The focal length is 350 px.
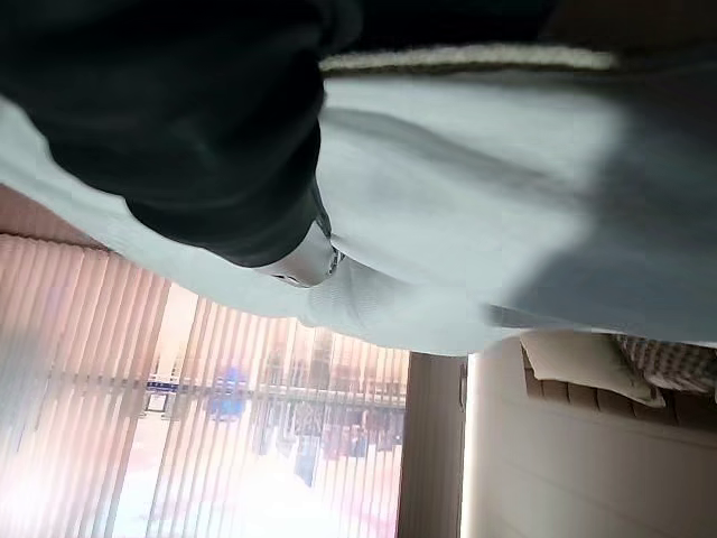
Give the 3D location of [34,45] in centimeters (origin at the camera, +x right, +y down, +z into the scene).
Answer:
(-4.6, -3.6, 5.1)

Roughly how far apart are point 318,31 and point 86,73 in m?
0.042

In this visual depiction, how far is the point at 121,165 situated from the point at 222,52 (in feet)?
0.102

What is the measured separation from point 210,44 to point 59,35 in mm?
21

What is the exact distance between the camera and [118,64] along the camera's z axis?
53mm

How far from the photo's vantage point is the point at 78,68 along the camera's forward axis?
0.173ft

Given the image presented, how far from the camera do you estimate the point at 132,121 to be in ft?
0.204

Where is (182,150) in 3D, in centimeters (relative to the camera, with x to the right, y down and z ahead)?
(-3.1, -2.6, 6.8)

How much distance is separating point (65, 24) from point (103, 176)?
32 mm

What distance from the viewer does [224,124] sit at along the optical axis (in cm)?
6.6

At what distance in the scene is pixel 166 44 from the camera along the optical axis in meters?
0.056

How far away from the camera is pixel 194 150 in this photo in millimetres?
68

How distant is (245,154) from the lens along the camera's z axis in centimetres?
7.2

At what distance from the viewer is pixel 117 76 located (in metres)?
0.054

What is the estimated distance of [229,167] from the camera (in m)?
0.073

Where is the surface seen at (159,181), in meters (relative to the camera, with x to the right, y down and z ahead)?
(-0.039, -0.022, 0.075)
